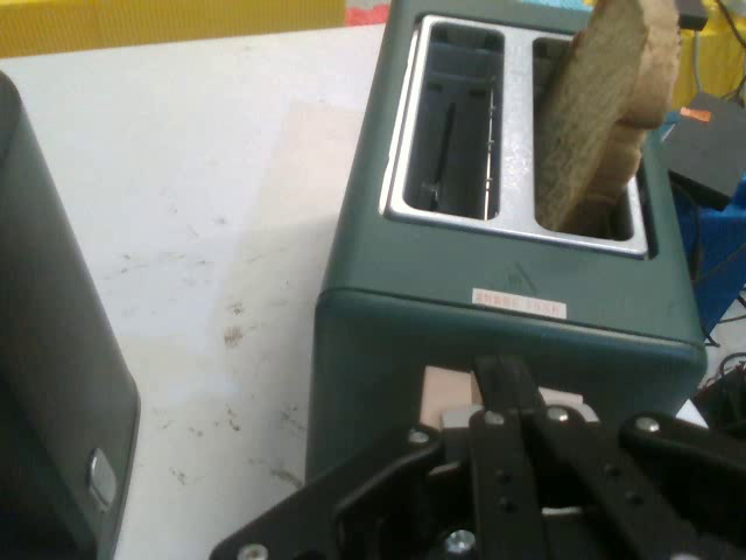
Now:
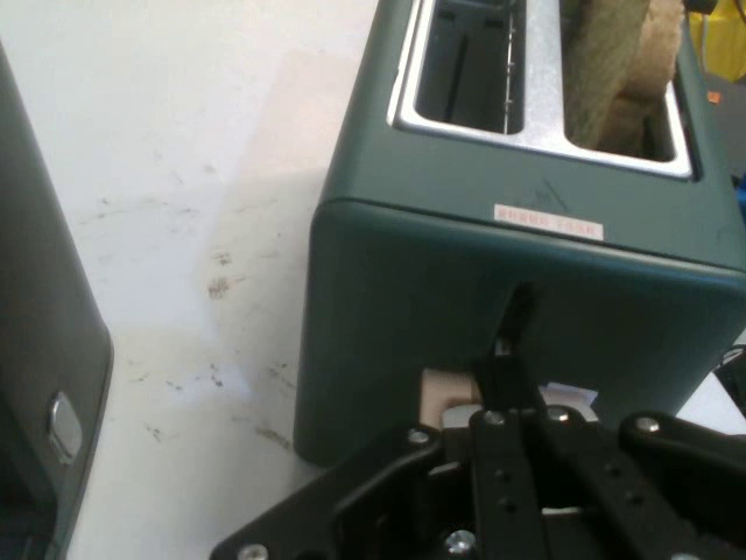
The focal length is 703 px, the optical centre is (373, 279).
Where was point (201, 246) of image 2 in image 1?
[216, 297]
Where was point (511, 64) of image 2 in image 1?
[491, 142]
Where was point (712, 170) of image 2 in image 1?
[666, 245]
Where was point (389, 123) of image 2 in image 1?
[381, 212]
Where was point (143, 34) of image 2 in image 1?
[156, 90]
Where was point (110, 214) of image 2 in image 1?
[131, 268]
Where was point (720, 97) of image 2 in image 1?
[711, 116]
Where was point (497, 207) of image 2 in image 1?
[475, 290]
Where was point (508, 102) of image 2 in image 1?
[489, 179]
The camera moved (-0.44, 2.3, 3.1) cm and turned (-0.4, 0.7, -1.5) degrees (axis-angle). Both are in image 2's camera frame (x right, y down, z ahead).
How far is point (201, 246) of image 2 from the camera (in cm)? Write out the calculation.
Match in image 1: (216, 297)
Lens distortion: small
With the camera's turn undone = (216, 297) rotated by (0.4, -0.7, 1.5) degrees = (207, 288)
Parallax in y = 288 − 246 = 42 px
Pixels from centre = 288 − 279 = 9 px
Depth = (focal length × move down − pixels from centre × move ahead) ÷ parallax = (703 × 2.3 − 9 × 3.1) ÷ 42 = (1616.9 − 27.9) ÷ 42 = 1589 ÷ 42 = 37.8 cm
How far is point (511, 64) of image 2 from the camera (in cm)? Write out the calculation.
Match in image 1: (491, 142)
Lens distortion: small
With the camera's turn undone = (491, 142) rotated by (0.4, -0.7, 1.5) degrees = (486, 140)
Parallax in y = 140 − 64 = 76 px
Pixels from centre = 140 − 279 = -139 px
Depth = (focal length × move down − pixels from centre × move ahead) ÷ parallax = (703 × 2.3 − (-139) × 3.1) ÷ 76 = (1616.9 − (-430.9)) ÷ 76 = 2047.8 ÷ 76 = 26.9 cm
